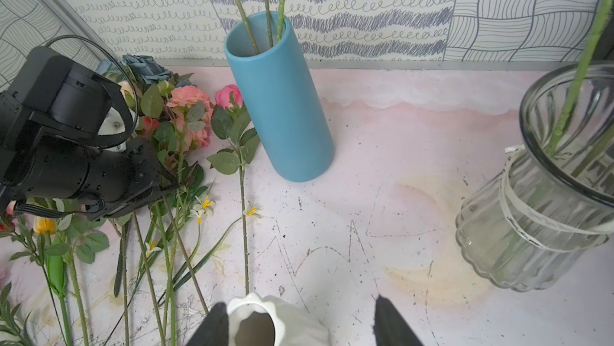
Prompt: I'd like the real length of the blue vase, please. [centimeters] Roughly is fine. Tell me briefly.
Response: About 21 cm.

Prompt: Edge to edge, how wide is the blue vase, in centimeters? Roughly is fine. Answer in a sentence.
Response: I'd put it at 8 cm.

Prompt: The blue vase and the pink rosebud near <227, 98>: which one is nearer to the camera? Answer in a sentence.
Response: I'd say the blue vase.

